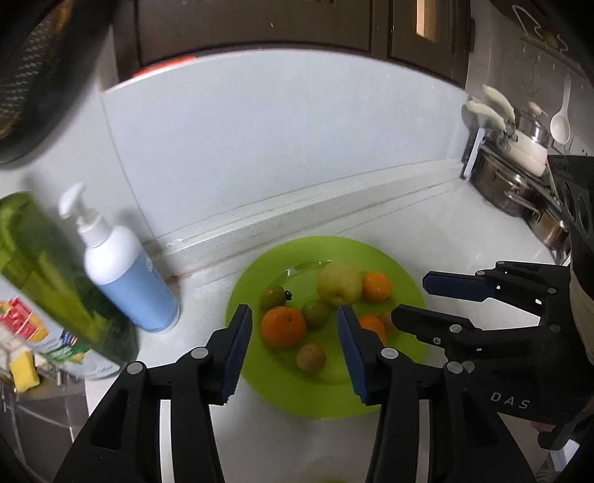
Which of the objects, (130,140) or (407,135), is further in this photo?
(407,135)

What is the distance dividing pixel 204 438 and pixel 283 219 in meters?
0.28

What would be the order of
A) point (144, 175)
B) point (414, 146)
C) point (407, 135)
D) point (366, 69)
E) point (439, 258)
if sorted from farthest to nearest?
point (414, 146) → point (407, 135) → point (439, 258) → point (366, 69) → point (144, 175)

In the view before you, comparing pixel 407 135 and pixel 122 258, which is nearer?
pixel 122 258

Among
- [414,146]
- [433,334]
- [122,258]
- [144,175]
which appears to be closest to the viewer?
[433,334]

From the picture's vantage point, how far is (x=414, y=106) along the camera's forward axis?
11.27 inches

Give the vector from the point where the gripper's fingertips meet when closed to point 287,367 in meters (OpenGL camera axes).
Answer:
(-0.006, -0.075, -0.068)

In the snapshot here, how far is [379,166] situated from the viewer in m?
0.35

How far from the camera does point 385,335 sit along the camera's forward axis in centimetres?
20.2

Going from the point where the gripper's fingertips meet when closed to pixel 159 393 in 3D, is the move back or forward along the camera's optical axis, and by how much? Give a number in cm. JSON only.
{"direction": "back", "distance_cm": 6.7}

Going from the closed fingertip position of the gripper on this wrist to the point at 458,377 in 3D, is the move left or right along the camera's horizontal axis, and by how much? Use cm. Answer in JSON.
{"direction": "right", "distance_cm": 5.9}

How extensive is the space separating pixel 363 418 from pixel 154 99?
0.35 metres

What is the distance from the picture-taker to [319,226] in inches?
13.67

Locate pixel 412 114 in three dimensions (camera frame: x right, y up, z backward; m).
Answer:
(0.202, 0.234, -0.298)

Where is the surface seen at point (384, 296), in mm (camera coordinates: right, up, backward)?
(99, -49, -234)

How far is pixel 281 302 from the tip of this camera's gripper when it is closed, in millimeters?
108

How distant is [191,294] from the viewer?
10.46 inches

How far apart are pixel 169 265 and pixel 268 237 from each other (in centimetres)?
14.2

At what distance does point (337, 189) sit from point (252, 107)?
0.595ft

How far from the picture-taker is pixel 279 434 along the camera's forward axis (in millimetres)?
160

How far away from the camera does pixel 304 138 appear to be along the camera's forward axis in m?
0.25

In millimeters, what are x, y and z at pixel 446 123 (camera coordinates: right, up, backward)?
(324, 275, -348)

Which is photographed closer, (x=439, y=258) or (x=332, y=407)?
(x=332, y=407)

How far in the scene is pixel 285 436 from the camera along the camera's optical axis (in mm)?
159

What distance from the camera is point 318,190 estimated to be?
32.1 cm

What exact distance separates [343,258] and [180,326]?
0.22m

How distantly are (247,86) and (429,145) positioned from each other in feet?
1.26
